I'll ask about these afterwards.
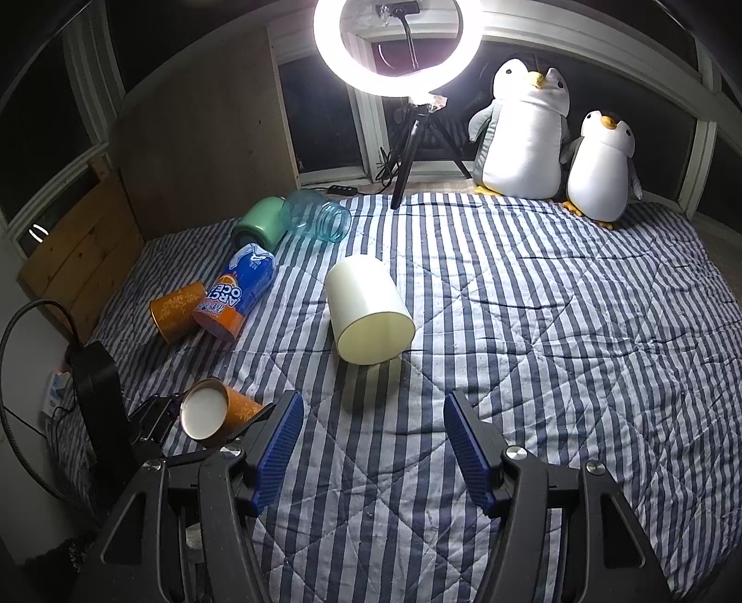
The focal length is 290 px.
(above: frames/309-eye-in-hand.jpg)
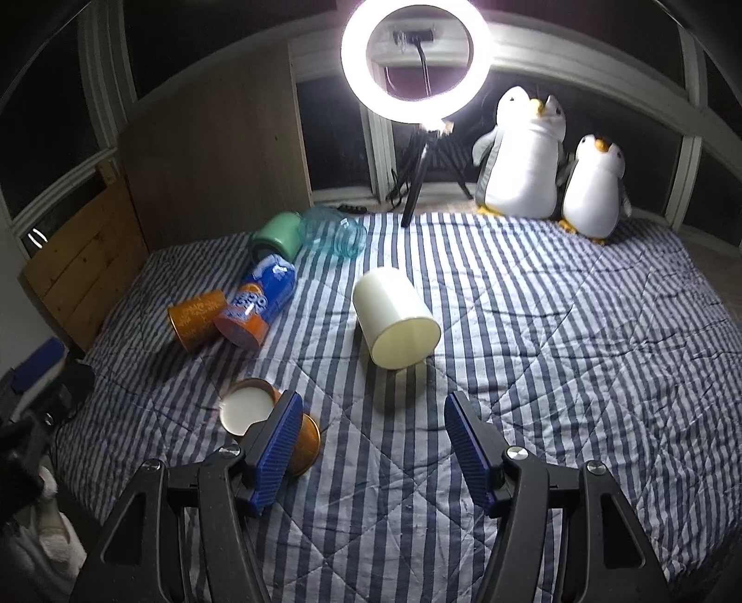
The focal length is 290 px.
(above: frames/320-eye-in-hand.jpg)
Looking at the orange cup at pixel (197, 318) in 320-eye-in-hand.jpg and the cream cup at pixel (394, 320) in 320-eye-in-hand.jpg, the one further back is the orange cup.
